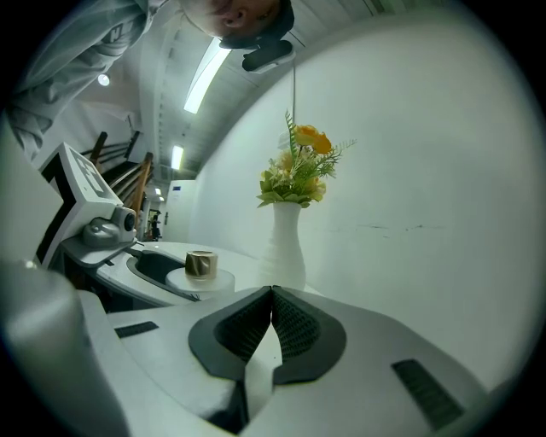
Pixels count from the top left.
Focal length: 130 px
Estimate the camera's range to the surface at (387, 216). Measure in inches. around 10.6 inches
Does the camera see the surface at (273, 130) at a greater distance than the surface at (281, 329)? True or false? true
Check: the surface at (309, 256) nearer than 9 inches to camera? True or false? false
